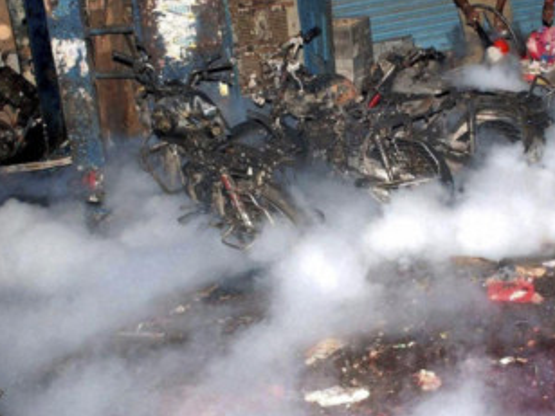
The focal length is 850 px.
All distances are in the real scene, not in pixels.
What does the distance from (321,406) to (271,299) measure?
126cm

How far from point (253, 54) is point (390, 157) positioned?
3.10 meters

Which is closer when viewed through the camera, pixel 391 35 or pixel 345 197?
pixel 345 197

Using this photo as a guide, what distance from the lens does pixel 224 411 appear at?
4.19m

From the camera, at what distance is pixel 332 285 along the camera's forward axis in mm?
5278

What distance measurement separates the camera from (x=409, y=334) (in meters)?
4.63

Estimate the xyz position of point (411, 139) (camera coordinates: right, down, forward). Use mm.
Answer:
(937, -478, 5832)

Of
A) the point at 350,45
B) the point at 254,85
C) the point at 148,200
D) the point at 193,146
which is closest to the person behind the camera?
the point at 193,146

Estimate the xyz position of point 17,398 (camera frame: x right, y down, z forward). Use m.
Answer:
(-1.37, 1.01, 4.62)

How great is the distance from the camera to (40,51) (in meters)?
8.98

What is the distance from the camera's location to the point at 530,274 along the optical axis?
16.7ft

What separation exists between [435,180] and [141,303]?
213cm

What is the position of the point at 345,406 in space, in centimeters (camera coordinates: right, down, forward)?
(33, 95, 409)

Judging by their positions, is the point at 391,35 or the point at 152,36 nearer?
the point at 152,36

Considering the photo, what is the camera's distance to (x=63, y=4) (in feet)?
27.1

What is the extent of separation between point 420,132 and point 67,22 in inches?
157

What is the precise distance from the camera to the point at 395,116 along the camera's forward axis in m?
5.87

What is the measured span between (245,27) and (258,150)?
115 inches

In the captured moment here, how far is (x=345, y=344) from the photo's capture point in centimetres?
462

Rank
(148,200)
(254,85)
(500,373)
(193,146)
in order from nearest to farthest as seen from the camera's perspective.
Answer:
(500,373)
(193,146)
(148,200)
(254,85)

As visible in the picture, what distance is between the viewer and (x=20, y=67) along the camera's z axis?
11776 mm

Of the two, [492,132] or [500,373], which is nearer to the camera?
[500,373]

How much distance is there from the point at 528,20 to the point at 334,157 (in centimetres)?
674
